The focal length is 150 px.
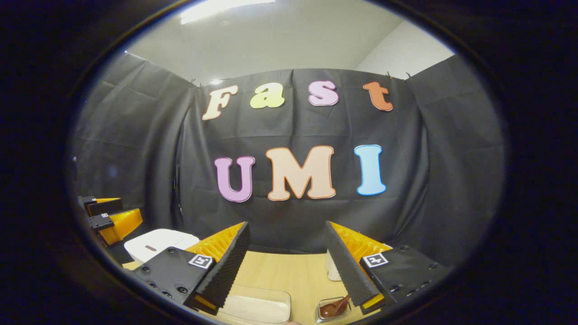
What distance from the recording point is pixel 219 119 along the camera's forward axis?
795 millimetres

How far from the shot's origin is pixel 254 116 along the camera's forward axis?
0.825 meters

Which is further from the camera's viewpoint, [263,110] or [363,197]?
[263,110]

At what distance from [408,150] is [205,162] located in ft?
4.088

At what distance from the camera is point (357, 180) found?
2.343 ft

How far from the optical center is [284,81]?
89.5 cm

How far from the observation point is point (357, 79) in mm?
896

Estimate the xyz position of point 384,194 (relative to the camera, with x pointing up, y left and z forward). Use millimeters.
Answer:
(-181, -520, 654)

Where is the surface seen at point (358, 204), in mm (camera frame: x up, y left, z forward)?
(-233, -369, 683)

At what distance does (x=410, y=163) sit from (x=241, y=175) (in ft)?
3.331

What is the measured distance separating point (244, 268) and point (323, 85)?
1.342 meters

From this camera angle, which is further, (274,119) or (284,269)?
(274,119)

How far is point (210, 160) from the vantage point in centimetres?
75.6

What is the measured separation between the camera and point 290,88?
2.880 ft

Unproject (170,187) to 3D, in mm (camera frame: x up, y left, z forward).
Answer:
(-156, 744, 668)

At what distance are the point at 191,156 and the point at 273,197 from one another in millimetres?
555

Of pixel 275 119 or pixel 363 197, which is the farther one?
pixel 275 119

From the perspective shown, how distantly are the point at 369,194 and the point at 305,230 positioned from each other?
1.342 feet

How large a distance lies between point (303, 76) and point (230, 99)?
60.1cm

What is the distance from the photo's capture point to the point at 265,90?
86.3 cm

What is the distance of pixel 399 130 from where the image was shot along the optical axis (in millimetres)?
733
